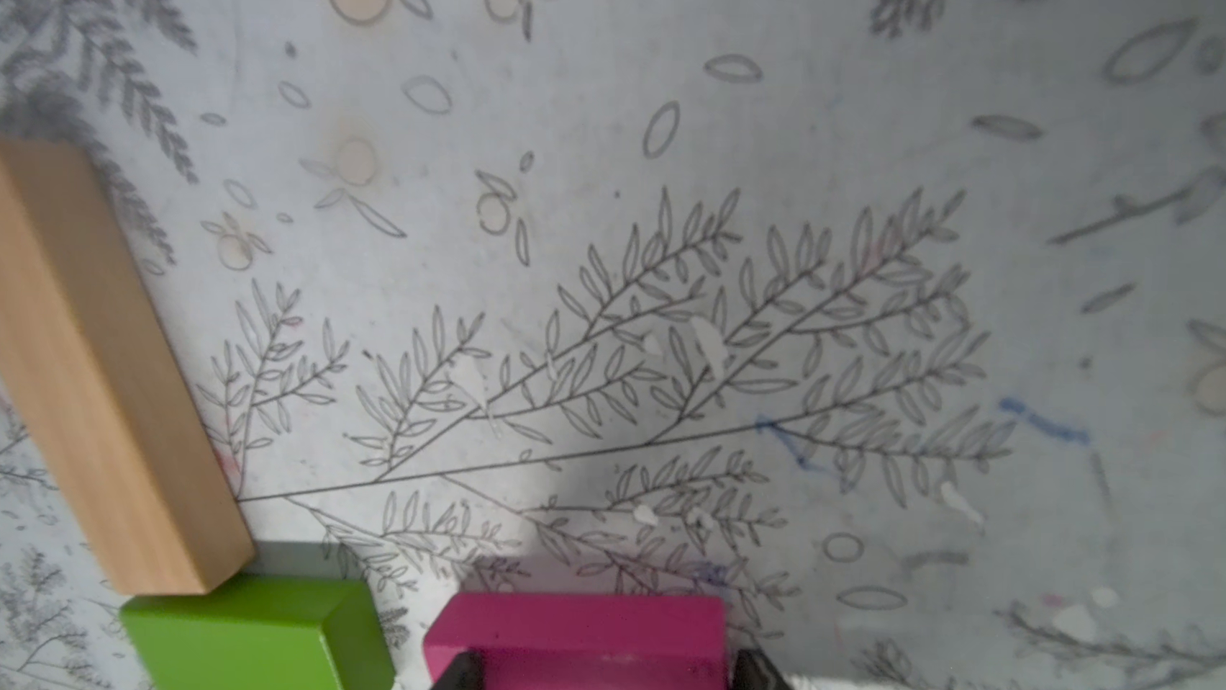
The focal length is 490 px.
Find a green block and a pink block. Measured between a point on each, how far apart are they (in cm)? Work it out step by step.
Green block: pixel (272, 647), depth ≈ 10.9 cm
Pink block: pixel (608, 680), depth ≈ 9.1 cm
Gap in the image plane ≈ 7.5 cm
Depth gap = 10.9 - 9.1 = 1.8 cm
Straight-line distance = √(gap in the image plane² + depth gap²) = √(7.5² + 1.8²) = 7.7 cm
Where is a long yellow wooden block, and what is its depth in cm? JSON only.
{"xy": [176, 518], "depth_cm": 10.5}
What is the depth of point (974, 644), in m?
0.088
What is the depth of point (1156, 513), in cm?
7.5
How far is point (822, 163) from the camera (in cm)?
7.1
